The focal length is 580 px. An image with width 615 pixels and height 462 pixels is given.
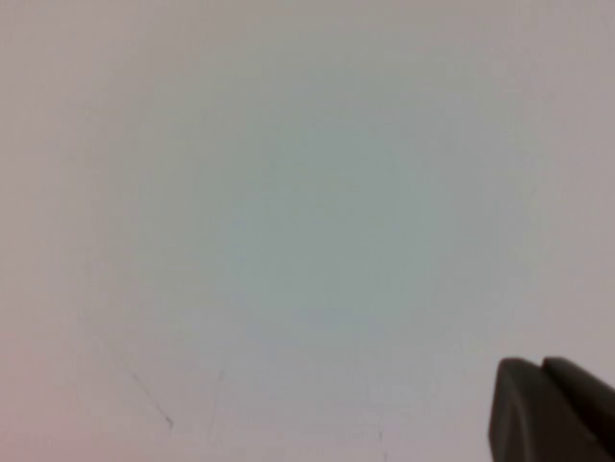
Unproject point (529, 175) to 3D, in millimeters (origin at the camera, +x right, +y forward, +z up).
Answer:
(142, 372, 43)

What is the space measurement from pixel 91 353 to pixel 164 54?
20.1cm

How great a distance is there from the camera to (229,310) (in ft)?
1.253

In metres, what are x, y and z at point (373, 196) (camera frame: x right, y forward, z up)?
(0.043, 0.376, 0.031)

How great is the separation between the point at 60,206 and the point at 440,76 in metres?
0.260

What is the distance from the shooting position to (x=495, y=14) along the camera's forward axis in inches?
14.54

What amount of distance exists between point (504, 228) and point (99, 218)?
26.2 cm

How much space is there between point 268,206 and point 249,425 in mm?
144

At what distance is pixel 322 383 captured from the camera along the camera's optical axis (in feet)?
1.251

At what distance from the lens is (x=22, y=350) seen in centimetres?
38.9

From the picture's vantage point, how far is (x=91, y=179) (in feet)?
1.256

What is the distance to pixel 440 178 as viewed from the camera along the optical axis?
374 mm

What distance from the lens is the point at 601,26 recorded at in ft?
1.205

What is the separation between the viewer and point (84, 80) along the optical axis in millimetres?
379

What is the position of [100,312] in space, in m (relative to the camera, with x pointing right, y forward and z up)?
(-0.135, 0.386, -0.045)

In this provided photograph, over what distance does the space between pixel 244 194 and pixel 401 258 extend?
0.110m

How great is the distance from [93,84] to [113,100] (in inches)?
0.65

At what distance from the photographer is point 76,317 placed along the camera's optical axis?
387 millimetres
